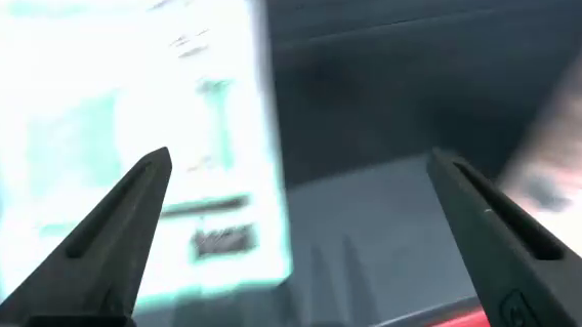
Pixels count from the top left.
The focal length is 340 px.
what is distance between pixel [351, 280] and pixel [206, 147]
In centimeters, please. 14.1
what is distance between pixel [45, 303] and pixel [552, 260]
In centimeters, please. 11.1
what is distance between pixel [124, 129] and pixel [220, 77]
In centimeters, please. 7.6
Does pixel [206, 147] fall at a range of less than 55 cm from the camera? Return a boolean. true
